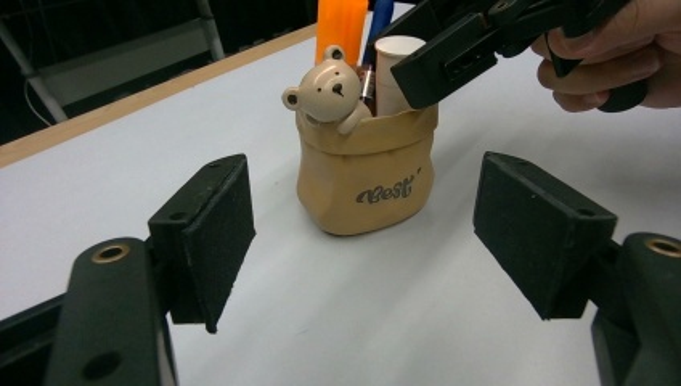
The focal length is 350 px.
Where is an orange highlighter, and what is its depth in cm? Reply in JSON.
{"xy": [339, 32], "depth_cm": 17.6}
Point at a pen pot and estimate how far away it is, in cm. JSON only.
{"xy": [365, 174], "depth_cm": 18.1}
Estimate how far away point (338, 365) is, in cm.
15.7
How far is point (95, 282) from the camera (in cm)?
6.3
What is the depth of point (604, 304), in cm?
7.1
